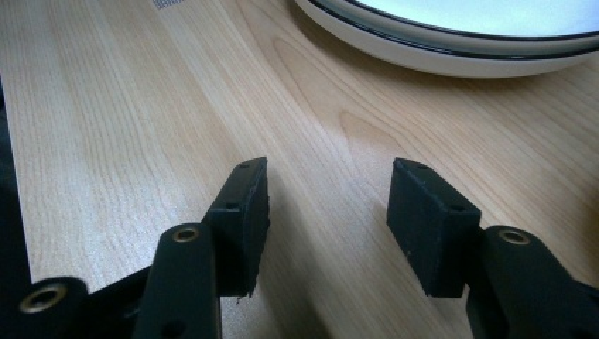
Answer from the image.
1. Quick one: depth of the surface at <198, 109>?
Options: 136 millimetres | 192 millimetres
136 millimetres
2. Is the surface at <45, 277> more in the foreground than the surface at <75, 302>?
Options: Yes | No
No
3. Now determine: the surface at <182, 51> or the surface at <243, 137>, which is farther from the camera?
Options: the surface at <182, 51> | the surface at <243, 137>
the surface at <182, 51>
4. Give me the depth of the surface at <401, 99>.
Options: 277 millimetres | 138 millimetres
138 millimetres
